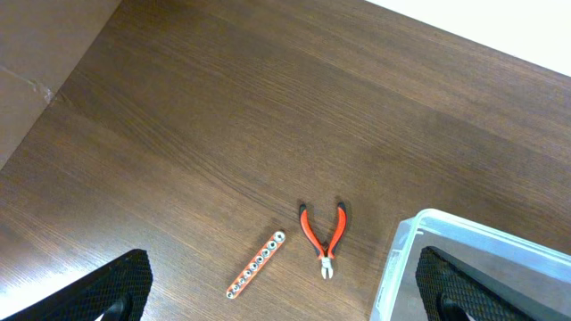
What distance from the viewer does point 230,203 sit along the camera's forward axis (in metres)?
0.46

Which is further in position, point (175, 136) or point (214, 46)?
point (214, 46)

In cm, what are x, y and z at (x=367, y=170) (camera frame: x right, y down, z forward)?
(12.8, 1.5, 45.7)

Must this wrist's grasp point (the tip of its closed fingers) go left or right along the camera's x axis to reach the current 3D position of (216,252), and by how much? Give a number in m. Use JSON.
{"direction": "left", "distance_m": 0.106}

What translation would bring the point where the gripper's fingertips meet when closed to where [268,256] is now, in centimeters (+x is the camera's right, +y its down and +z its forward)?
(-2.5, 10.6, 32.9)

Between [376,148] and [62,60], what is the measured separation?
22.26 inches

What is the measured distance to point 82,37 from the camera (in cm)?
52.3

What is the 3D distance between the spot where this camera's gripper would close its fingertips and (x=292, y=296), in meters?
0.37

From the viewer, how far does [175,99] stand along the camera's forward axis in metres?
0.51

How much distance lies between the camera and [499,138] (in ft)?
1.50

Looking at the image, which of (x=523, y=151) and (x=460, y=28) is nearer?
(x=523, y=151)

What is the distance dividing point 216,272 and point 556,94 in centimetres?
61.3

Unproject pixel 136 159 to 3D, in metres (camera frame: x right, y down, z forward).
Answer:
(-0.252, -0.003, 0.484)

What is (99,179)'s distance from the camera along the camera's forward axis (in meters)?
0.48

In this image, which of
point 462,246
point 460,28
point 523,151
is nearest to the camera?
point 462,246

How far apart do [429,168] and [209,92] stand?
38.6 centimetres

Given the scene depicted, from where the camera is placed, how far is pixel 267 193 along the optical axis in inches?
18.06

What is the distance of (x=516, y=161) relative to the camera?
0.45m

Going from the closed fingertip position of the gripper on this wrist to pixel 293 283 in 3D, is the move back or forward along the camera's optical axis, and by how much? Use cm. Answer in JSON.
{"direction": "forward", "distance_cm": 33.1}

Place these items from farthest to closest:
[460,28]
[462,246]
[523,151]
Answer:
[460,28], [523,151], [462,246]

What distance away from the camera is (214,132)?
48.7cm

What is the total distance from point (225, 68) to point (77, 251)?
1.269 ft

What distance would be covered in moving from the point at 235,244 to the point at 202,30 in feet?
1.28

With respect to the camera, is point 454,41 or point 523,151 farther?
point 454,41

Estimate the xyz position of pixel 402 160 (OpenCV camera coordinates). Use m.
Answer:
(0.185, 0.000, 0.458)

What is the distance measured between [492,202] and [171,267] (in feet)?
1.64

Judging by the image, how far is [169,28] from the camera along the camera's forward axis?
54.2cm
